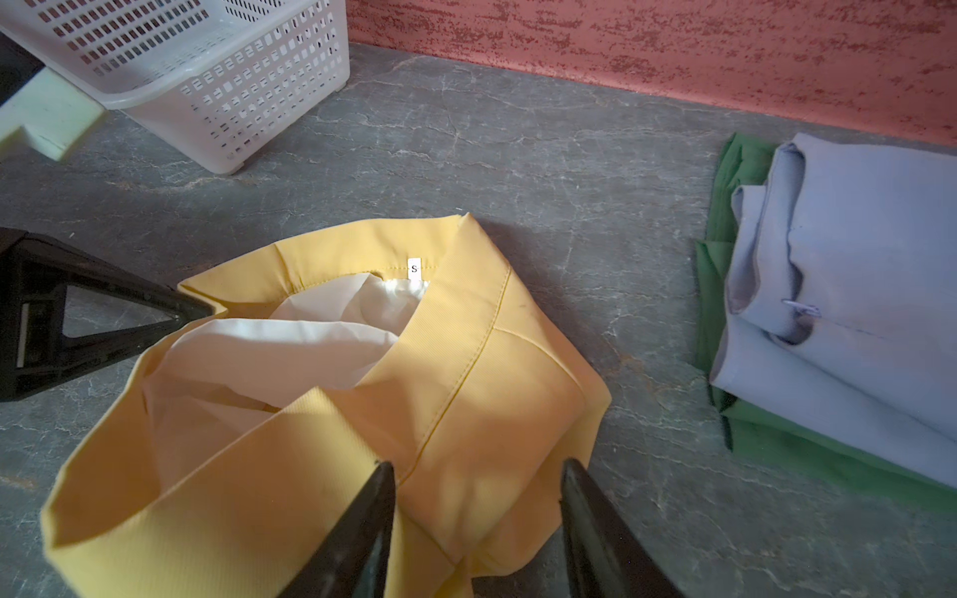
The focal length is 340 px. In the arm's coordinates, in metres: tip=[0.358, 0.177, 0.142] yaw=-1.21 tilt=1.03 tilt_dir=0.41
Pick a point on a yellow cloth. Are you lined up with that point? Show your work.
Yellow cloth: at (483, 399)
Spot straight below the gripper: (481, 491)
Gap right in the image: about 0.001 m
Gap up in the image: about 0.032 m
Image right, in the arm's axes = (cos(yaw), sin(yaw)) = (cos(-1.21), sin(-1.21)) = (0.353, -0.936)
Image up, in the arm's axes = (-sin(yaw), cos(yaw)) = (0.936, 0.353)
Move = gap right * image right + gap up * image up = 0.001 * (0.353, -0.936) + 0.032 * (0.936, 0.353) = (0.030, 0.010) m
Target = tip + move = (0.358, 0.177) + (0.030, 0.010) = (0.388, 0.187) m
Length of the move = sqrt(0.030^2 + 0.010^2) = 0.032 m
Lined up (within 0.02 m)? 0.032 >= 0.02, so no
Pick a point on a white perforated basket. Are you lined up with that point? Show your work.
White perforated basket: at (214, 71)
Spot straight below the gripper: (481, 491)
Gap right in the image: about -0.219 m
Gap up in the image: about 0.281 m
Image right, in the arm's axes = (cos(yaw), sin(yaw)) = (cos(-1.21), sin(-1.21)) = (0.353, -0.936)
Image up, in the arm's axes = (-sin(yaw), cos(yaw)) = (0.936, 0.353)
Move = gap right * image right + gap up * image up = -0.219 * (0.353, -0.936) + 0.281 * (0.936, 0.353) = (0.186, 0.304) m
Target = tip + move = (0.358, 0.177) + (0.186, 0.304) = (0.544, 0.481) m
Length of the move = sqrt(0.186^2 + 0.304^2) = 0.356 m
Lined up (within 0.02 m)? 0.356 >= 0.02, so no
